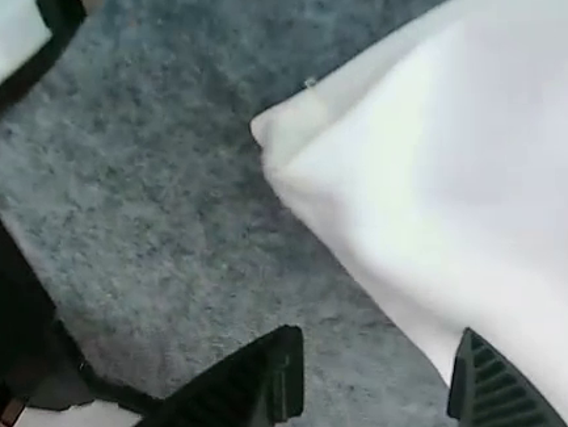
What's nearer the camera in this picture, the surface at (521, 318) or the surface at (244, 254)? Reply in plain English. Going with the surface at (521, 318).
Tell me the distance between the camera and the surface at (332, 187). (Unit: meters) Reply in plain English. Maybe 0.126 meters.
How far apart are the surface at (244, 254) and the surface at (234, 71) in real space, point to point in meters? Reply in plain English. They're about 0.052 meters apart.
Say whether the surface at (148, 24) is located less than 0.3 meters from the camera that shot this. Yep
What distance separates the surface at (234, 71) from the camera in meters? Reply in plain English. I'd say 0.118 meters.
